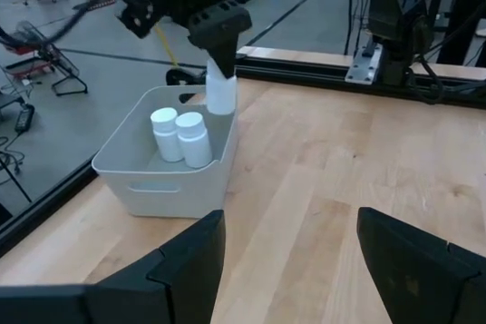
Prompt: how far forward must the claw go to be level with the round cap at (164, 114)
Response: About 0.291m.

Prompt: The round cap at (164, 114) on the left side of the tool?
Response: yep

